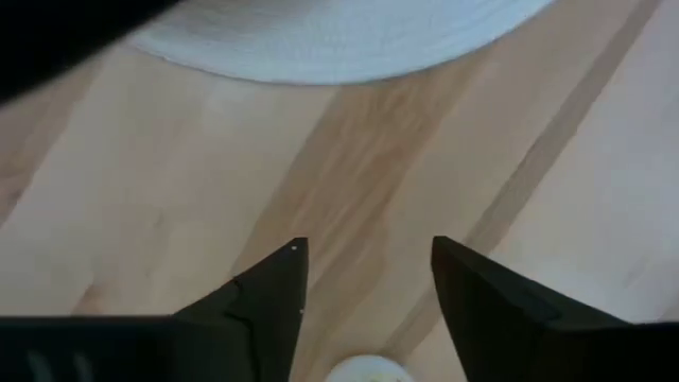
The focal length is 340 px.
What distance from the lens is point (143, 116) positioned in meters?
0.147

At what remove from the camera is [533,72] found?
0.508ft

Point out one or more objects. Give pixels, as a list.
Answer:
- small tan donut (366, 372)

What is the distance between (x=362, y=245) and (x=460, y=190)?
5.4 centimetres

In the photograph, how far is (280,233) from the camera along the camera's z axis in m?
0.162

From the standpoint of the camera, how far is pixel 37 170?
0.488ft

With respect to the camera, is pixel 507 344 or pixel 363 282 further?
pixel 363 282

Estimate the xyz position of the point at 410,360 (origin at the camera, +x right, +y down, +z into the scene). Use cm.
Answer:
(3.6, 8.8, 18.2)

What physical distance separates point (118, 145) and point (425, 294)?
0.525 feet

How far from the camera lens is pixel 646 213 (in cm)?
17.4

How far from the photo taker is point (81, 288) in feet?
0.529

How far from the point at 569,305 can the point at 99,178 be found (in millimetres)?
176

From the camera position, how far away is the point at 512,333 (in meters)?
0.065

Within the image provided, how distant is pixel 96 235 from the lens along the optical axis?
0.156 meters

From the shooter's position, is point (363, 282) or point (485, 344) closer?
point (485, 344)

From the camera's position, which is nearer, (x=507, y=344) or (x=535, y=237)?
(x=507, y=344)

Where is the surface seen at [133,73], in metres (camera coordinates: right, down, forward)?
(-0.088, -0.051, 0.143)

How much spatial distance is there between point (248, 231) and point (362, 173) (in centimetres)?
6.0
